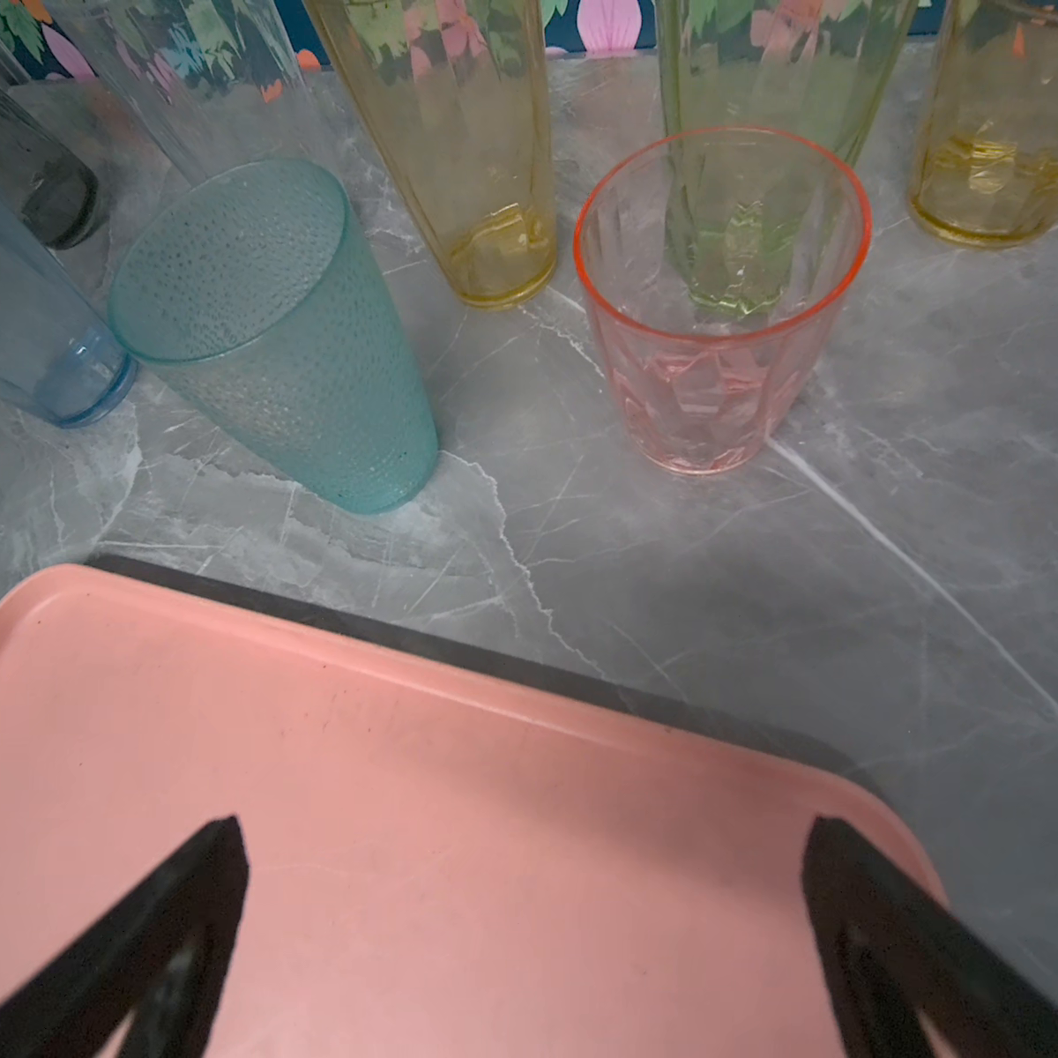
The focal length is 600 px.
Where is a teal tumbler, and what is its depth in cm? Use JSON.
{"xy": [331, 402], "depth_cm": 19.2}
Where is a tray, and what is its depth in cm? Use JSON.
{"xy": [524, 865], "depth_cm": 19.5}
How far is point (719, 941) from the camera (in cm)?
17.6
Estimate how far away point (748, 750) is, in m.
0.186
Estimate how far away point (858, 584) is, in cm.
21.3
